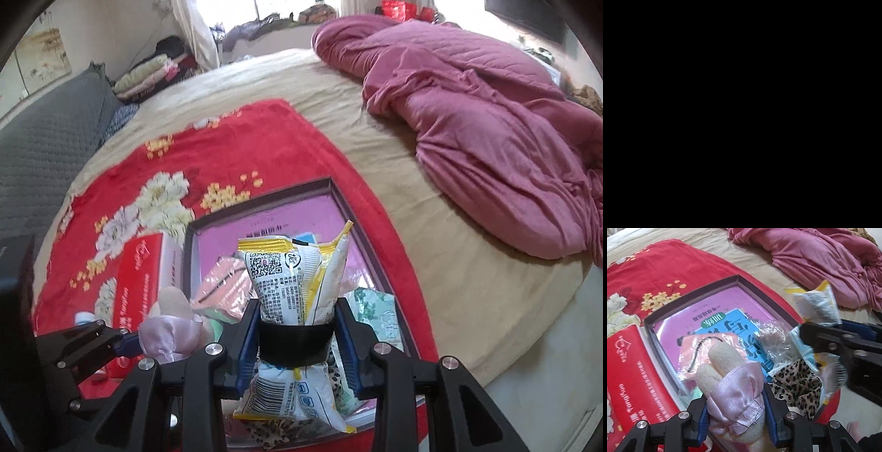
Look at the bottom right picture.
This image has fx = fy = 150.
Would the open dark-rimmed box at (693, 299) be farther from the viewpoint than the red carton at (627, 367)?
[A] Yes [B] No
[A]
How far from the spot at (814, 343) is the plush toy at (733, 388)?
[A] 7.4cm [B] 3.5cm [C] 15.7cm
[A]
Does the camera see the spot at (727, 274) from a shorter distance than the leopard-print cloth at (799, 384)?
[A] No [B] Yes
[A]
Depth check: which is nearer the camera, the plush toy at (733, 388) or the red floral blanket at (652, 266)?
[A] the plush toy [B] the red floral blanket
[A]
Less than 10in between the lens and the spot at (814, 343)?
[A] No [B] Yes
[B]
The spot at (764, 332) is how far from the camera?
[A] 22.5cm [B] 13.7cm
[A]
